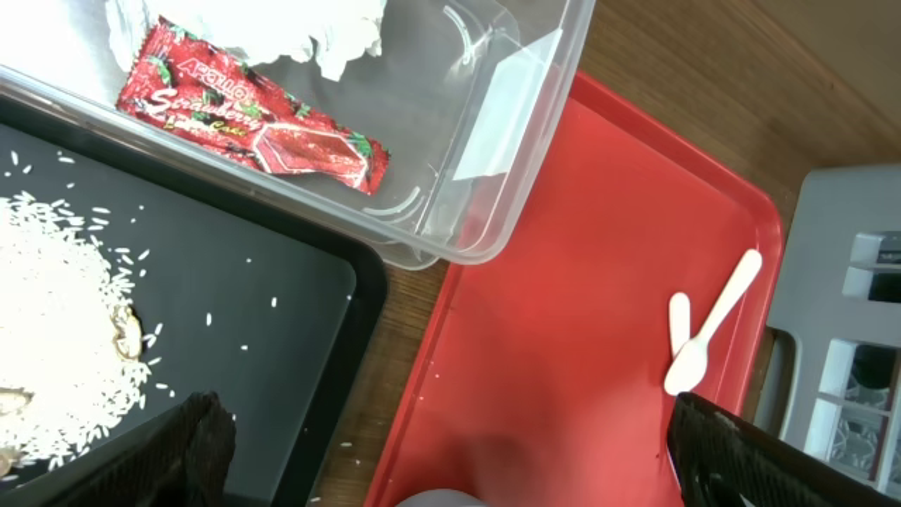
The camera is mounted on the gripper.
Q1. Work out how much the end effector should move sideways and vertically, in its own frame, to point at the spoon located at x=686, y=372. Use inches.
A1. The sideways and vertical offset from the gripper's axis to the spoon located at x=686, y=372 is 7 in right and 7 in down.

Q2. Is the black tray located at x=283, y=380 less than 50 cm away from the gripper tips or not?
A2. yep

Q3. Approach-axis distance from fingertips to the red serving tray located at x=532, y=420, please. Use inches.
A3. Estimated 7 in.

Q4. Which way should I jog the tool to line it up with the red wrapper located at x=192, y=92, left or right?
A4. It's left for the red wrapper located at x=192, y=92.

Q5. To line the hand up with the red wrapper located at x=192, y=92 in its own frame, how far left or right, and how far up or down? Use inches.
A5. Move the gripper 5 in left and 2 in up.

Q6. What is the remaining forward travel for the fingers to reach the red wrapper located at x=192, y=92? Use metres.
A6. Looks like 0.18 m.

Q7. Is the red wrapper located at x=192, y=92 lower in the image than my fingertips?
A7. Nope.

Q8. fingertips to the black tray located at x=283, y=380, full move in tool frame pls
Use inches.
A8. Using the gripper's own axes, the move from the fingertips to the black tray located at x=283, y=380 is 4 in left, 4 in down and 5 in forward.

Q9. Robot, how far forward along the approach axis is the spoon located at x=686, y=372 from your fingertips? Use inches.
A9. It's 8 in.

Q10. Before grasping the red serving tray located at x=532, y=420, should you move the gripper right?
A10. yep

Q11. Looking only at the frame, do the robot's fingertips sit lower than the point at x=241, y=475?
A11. Nope.

